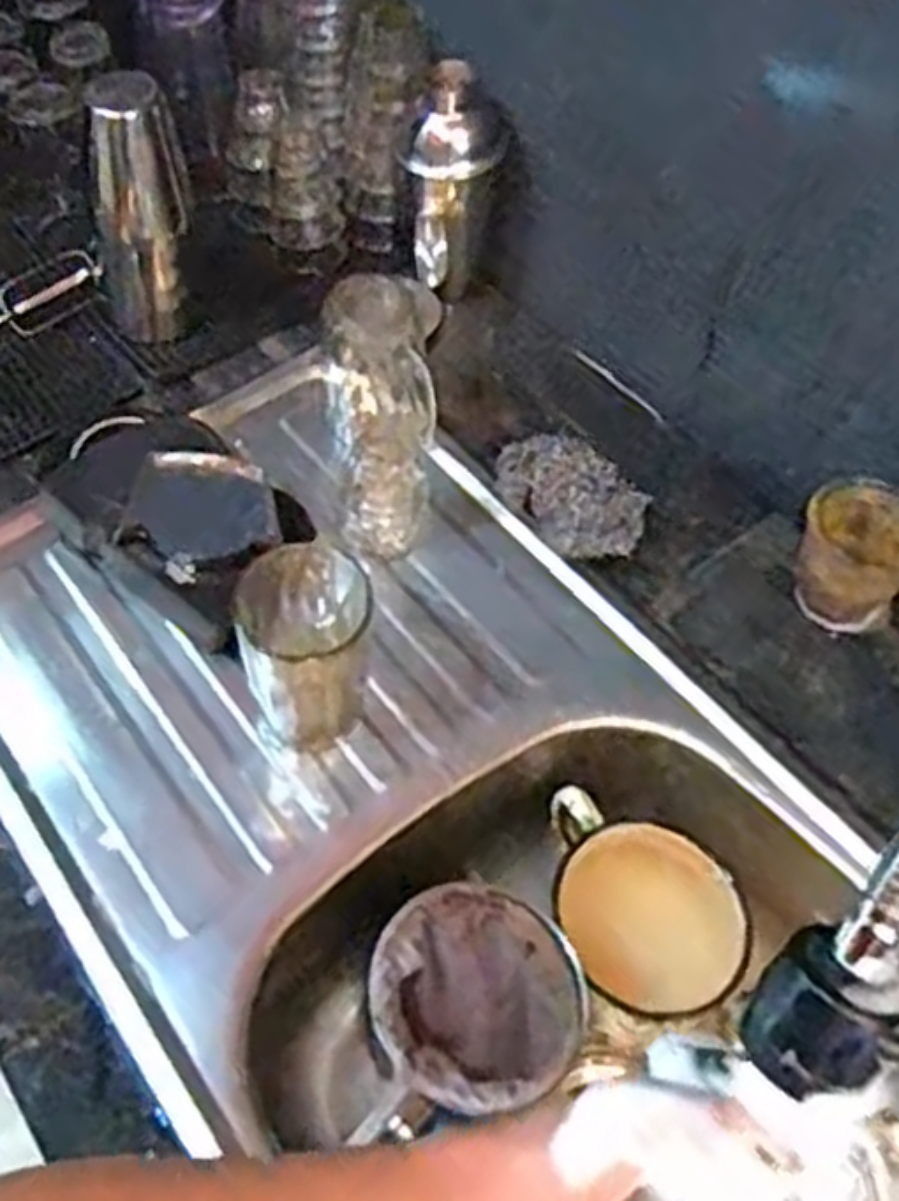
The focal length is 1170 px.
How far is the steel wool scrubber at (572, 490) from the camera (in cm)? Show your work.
Opposite edges: (512, 442), (630, 556)
Real size ≈ 11.2 cm
Size in pixels = √((630 - 512)² + (556 - 442)²) = 164 px
Depth = focal length · real size / size in pixels = 1170 · 11.2 / 164 = 79.9 cm
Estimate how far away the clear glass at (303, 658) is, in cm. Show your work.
Opposite edges: (303, 542), (303, 753)
Real size ≈ 12.6 cm
Size in pixels = 753 - 542 = 211 px
Depth = focal length · real size / size in pixels = 1170 · 12.6 / 211 = 69.9 cm
